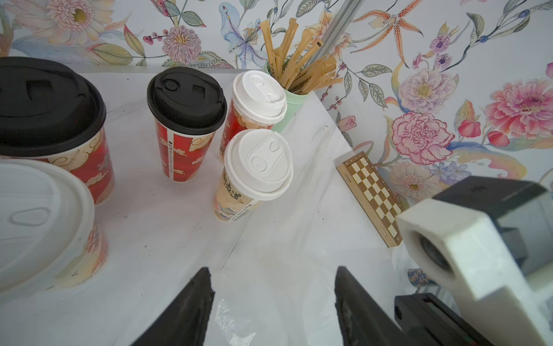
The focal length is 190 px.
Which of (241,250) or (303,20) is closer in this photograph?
(241,250)

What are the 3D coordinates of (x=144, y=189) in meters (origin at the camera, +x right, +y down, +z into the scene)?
(-0.213, 0.032, 0.320)

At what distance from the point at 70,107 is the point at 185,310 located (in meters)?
0.189

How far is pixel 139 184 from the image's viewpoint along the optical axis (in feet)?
1.048

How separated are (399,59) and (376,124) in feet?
0.586

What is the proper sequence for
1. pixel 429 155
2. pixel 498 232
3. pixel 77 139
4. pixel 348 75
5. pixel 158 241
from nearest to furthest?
pixel 498 232 → pixel 77 139 → pixel 158 241 → pixel 429 155 → pixel 348 75

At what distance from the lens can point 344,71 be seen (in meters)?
0.670

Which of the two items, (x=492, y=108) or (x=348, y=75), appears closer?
(x=492, y=108)

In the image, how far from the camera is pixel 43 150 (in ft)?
0.496

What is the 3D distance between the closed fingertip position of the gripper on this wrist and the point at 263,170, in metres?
0.135

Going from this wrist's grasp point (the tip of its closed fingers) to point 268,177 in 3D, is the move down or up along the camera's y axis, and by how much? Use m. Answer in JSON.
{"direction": "up", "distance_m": 0.041}

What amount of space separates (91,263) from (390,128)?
0.719 meters

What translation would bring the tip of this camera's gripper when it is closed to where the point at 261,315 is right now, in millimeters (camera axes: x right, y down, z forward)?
(-21, 172, 219)

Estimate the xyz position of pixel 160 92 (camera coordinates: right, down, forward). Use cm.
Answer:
(-11.9, -7.5, 20.4)

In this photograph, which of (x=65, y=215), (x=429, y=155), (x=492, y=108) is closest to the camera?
(x=65, y=215)

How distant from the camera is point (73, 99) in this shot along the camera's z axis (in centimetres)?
16.3

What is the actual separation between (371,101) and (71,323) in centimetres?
78.2

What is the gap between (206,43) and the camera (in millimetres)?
491

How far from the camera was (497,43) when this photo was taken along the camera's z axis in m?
0.412

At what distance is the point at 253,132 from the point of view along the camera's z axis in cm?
23.4

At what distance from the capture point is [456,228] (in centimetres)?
7.3

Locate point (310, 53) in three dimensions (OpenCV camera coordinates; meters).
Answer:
(0.074, -0.219, 0.394)

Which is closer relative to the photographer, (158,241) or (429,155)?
(158,241)

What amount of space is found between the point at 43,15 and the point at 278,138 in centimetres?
43.4

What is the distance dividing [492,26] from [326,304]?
641 millimetres

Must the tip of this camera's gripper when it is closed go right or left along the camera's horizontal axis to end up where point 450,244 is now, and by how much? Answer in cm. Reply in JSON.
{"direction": "right", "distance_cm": 6.5}

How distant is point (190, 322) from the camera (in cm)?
6.6
